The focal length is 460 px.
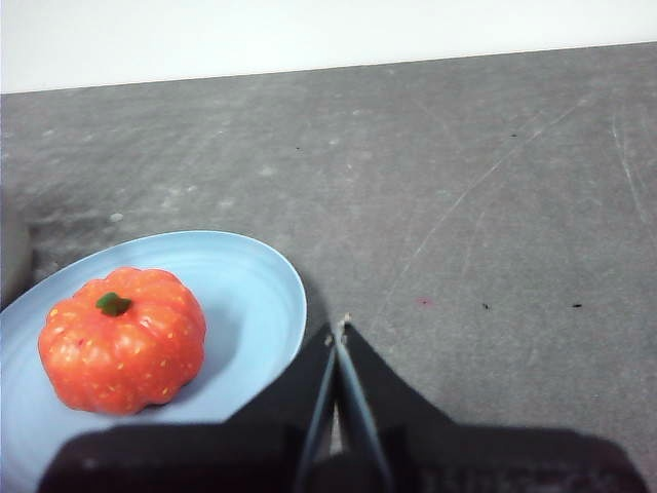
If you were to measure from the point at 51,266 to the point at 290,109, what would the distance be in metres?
0.34

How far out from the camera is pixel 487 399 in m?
0.24

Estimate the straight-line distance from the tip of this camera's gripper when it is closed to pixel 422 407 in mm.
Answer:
52

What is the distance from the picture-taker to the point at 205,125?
0.59m

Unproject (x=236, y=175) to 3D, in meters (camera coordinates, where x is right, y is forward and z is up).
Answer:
(-0.102, 0.469, 0.071)

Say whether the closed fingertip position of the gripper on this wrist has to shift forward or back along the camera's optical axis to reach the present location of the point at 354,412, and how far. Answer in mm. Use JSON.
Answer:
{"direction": "back", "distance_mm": 40}

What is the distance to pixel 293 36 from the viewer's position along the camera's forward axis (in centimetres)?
71.8

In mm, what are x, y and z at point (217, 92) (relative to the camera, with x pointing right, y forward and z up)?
(-178, 691, 227)

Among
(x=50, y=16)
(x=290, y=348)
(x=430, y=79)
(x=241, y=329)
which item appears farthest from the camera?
(x=50, y=16)

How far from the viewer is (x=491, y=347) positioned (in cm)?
26.2

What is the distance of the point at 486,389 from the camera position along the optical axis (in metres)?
0.24

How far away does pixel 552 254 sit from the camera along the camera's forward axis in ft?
1.04

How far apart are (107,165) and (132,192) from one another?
8.8cm

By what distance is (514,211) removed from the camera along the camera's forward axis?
0.36m

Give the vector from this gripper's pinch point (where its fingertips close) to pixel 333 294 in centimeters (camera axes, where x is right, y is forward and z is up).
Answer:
(-0.2, 17.9, -0.7)

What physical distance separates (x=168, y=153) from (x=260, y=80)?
252 millimetres

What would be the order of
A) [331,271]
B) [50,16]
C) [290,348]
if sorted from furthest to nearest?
[50,16] → [331,271] → [290,348]

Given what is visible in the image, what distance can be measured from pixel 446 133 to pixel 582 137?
0.422 feet

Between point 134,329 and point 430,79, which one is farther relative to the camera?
point 430,79

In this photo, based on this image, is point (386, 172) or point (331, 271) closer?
point (331, 271)

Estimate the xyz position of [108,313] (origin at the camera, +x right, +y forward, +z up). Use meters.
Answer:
(-0.114, 0.232, -0.034)

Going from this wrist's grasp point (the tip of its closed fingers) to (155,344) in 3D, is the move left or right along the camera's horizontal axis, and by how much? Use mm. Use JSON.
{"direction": "left", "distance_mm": 89}

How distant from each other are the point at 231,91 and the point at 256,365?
52.6 cm

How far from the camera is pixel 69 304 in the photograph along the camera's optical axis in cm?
24.3

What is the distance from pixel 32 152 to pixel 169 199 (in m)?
0.27

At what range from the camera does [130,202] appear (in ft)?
1.47

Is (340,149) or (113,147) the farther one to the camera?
(113,147)
